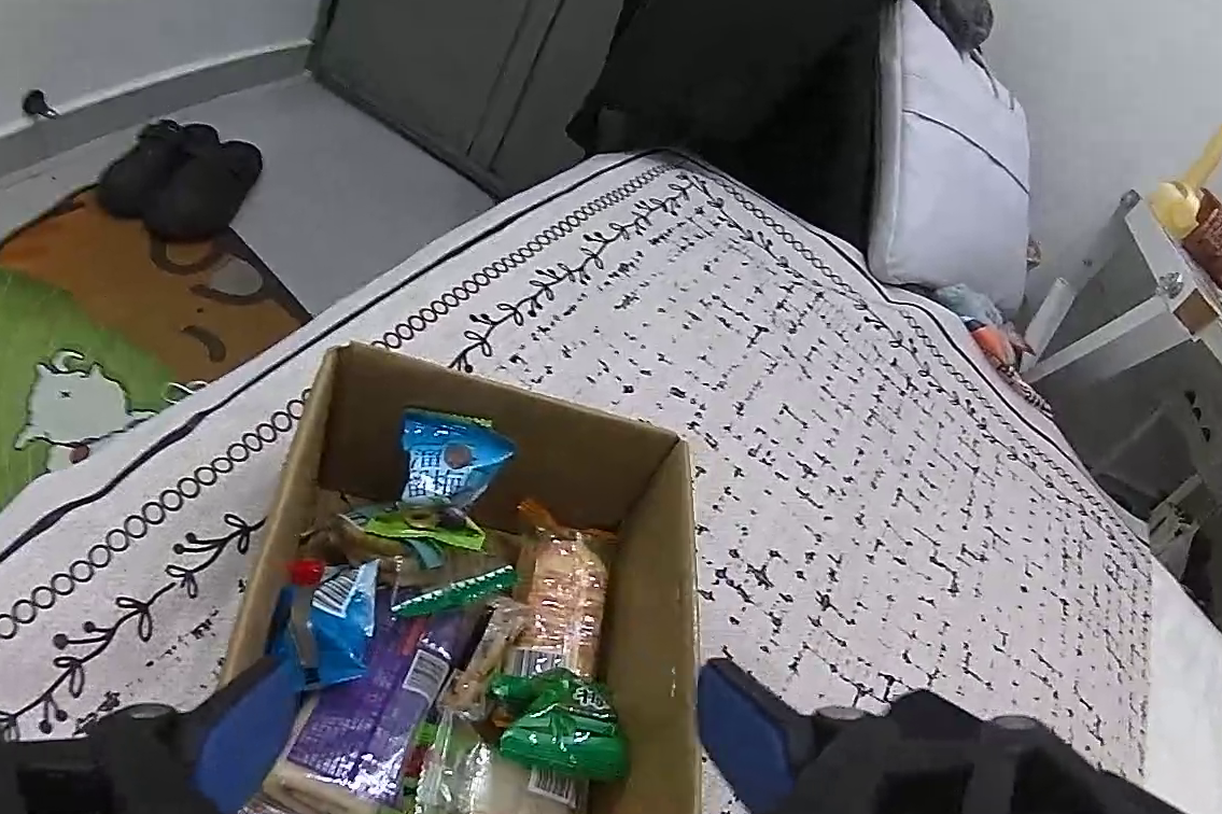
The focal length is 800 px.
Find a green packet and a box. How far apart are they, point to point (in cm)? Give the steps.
Green packet: at (566, 727), depth ~ 28.0 cm
Box: at (597, 468), depth ~ 34.8 cm
Difference in the image plane ~ 9.6 cm
Depth difference = 34.8 - 28.0 = 6.8 cm
Straight-line distance = sqrt(difference in the image plane**2 + depth difference**2) = sqrt(9.6**2 + 6.8**2) = 11.8 cm
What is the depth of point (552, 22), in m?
1.188
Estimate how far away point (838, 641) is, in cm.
41.9
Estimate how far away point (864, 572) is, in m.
0.461
